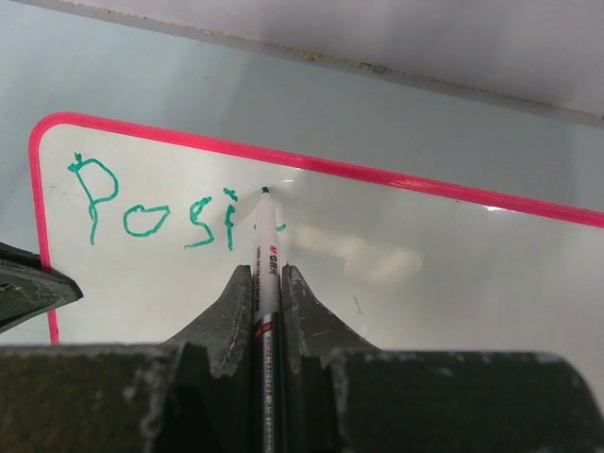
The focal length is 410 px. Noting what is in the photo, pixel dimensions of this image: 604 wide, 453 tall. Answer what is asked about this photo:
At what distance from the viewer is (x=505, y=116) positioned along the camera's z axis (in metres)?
0.492

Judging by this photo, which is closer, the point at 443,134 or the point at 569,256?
the point at 569,256

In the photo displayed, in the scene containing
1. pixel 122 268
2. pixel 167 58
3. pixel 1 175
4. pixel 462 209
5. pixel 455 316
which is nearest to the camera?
pixel 462 209

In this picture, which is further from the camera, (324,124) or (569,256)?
(324,124)

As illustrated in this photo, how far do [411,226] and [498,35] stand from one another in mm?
363

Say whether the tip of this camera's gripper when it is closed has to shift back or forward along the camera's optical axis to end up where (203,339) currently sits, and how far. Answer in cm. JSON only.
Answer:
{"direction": "back", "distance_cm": 7.0}

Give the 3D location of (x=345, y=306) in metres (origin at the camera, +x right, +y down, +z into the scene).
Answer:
(0.022, 0.041, 0.209)

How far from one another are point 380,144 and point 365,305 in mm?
295

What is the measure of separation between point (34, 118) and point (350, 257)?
47.4 centimetres

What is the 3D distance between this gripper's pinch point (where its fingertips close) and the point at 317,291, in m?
0.065

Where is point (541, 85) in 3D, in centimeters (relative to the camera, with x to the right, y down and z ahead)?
(27.2, -16.1, 48.3)

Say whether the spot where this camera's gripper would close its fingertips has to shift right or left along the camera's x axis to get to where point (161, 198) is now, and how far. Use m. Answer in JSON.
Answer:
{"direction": "left", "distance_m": 0.060}

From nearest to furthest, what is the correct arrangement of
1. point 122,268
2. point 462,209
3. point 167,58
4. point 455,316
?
point 462,209, point 455,316, point 122,268, point 167,58

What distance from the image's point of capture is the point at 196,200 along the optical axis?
0.656 feet

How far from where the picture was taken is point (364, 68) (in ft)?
1.727

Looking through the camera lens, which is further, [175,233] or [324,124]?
[324,124]

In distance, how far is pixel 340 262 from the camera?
20.1cm

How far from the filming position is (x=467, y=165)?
1.512 ft

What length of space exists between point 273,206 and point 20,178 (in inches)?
15.94

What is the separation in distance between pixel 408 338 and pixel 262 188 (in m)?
0.106

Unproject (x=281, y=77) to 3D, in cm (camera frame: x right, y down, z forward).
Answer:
(-2.6, -18.6, 50.9)

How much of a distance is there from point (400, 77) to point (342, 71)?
74 millimetres

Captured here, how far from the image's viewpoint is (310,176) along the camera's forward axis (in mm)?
187

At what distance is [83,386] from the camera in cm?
3.1

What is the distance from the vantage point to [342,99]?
1.624ft

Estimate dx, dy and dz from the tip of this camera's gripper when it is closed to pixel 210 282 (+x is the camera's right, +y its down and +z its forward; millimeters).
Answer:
(-38, 13, 69)

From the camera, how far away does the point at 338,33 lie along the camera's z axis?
1.631 feet
